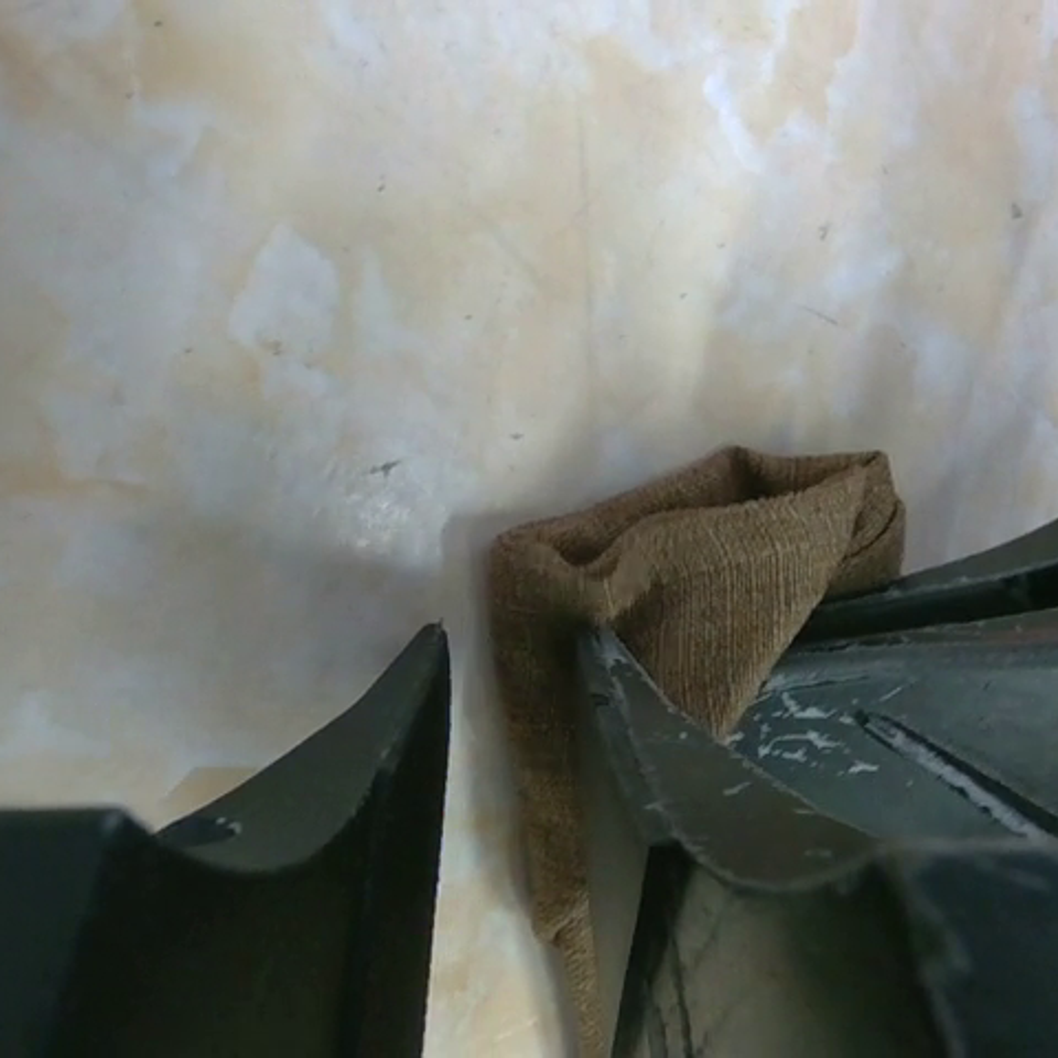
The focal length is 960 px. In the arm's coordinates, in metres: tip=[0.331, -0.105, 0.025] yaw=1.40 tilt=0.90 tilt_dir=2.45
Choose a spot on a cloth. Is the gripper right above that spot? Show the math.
Cloth: at (695, 563)
Spot straight below the gripper: (487, 642)
Offset right in the image: about 0.032 m
Offset up in the image: about 0.012 m
Image right, in the arm's axes = (cos(yaw), sin(yaw)) = (cos(1.40), sin(1.40)) = (0.170, 0.985)
Image up, in the arm's axes = (-sin(yaw), cos(yaw)) = (-0.985, 0.170)
Move = offset right * image right + offset up * image up = 0.032 * (0.170, 0.985) + 0.012 * (-0.985, 0.170) = (-0.006, 0.034) m
Target = tip + move = (0.331, -0.105) + (-0.006, 0.034) = (0.325, -0.071) m
Distance to move = sqrt((-0.006)^2 + 0.034^2) = 0.035 m
Lined up (within 0.02 m)? 0.035 >= 0.02, so no
